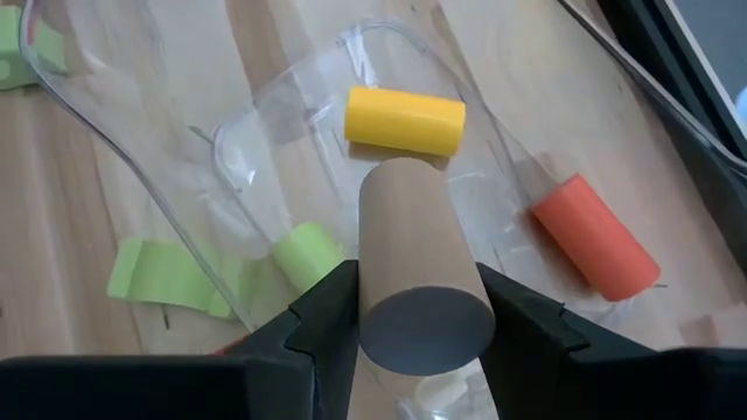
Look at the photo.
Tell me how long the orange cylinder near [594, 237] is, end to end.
Around 6.2 centimeters long.
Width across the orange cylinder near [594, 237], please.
Roughly 3.1 centimeters.
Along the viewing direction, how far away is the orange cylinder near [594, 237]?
That's 18.0 centimeters.
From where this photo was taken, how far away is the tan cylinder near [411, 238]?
Depth: 9.2 centimeters.
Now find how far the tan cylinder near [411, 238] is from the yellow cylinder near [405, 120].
Somewhere around 11.4 centimeters.
